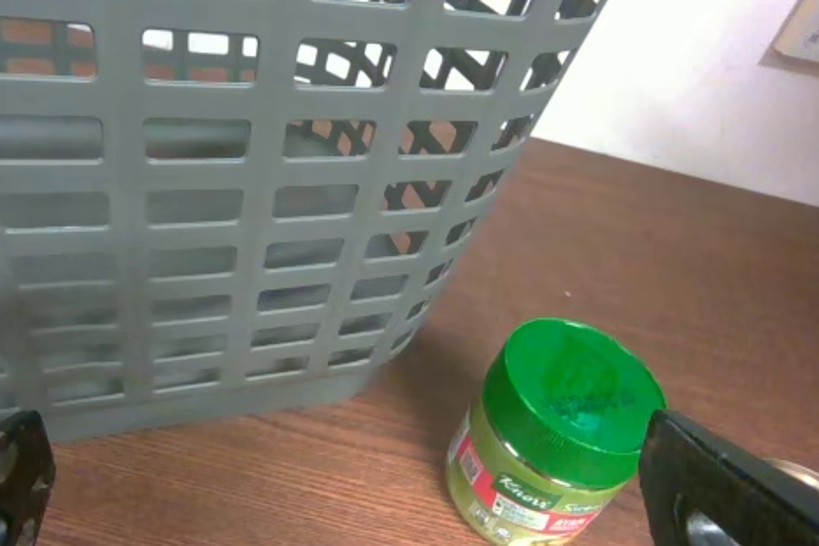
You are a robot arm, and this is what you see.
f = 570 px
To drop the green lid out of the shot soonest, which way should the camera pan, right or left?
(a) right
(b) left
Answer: (b)
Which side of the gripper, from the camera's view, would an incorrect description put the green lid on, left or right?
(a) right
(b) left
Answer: (b)
